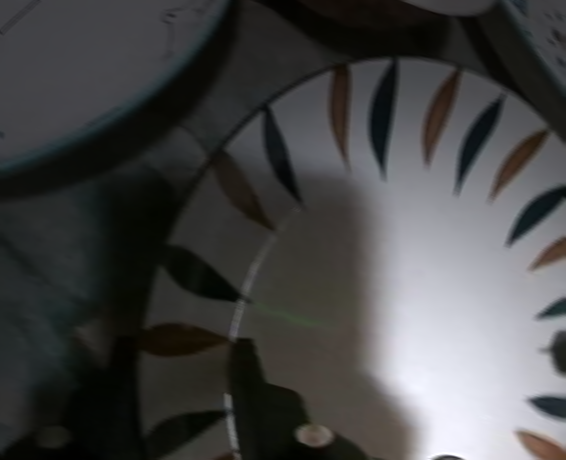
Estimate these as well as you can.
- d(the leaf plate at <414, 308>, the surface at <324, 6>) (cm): 11.1
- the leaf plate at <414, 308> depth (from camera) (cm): 15.7
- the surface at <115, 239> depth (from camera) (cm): 13.3
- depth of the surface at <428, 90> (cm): 14.7
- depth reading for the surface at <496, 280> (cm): 17.0
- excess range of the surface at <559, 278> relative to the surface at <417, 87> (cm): 2.6
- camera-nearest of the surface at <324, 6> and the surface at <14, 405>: surface at <14, 405>
